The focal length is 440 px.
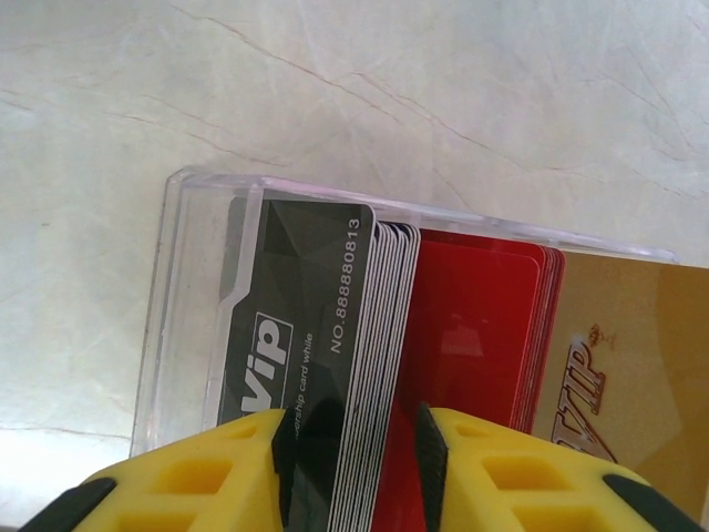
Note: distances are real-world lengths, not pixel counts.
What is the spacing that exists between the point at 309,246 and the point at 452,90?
0.299 ft

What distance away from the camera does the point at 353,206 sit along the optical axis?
0.085 meters

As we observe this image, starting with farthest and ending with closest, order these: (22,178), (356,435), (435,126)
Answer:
(435,126), (22,178), (356,435)

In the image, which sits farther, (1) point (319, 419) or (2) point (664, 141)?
(2) point (664, 141)

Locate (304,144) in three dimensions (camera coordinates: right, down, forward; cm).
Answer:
(-1.4, -3.8, 13.4)

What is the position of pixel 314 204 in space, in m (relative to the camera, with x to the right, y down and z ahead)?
(-0.007, -0.013, 0.093)

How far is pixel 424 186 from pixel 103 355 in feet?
0.366

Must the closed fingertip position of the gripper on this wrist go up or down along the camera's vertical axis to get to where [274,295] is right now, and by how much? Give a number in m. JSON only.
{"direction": "up", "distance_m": 0.029}

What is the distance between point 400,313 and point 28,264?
9.7 centimetres

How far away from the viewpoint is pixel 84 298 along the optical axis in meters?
0.117

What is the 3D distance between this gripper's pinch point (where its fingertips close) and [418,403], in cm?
1.5

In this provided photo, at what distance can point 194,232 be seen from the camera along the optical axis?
0.411 feet

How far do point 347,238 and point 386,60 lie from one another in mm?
82

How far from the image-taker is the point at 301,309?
9.4cm

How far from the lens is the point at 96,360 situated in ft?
0.393

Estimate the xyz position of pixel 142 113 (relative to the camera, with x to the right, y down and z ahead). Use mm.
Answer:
(-56, -42, 117)

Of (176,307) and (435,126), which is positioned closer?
(176,307)

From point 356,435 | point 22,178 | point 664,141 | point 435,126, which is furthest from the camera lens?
point 664,141

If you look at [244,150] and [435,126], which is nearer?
[244,150]

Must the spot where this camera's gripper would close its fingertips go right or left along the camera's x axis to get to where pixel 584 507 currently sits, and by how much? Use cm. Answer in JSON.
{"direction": "right", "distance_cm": 2.9}

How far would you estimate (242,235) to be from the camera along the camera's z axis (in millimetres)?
129

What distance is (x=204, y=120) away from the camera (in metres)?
0.123

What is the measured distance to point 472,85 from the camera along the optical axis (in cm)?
15.2

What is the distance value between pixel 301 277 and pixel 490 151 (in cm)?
9.8

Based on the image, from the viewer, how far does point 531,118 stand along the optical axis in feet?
0.532

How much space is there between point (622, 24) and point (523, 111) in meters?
0.061

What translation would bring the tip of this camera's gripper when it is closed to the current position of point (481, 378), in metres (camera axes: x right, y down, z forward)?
(0.028, -0.010, 0.004)
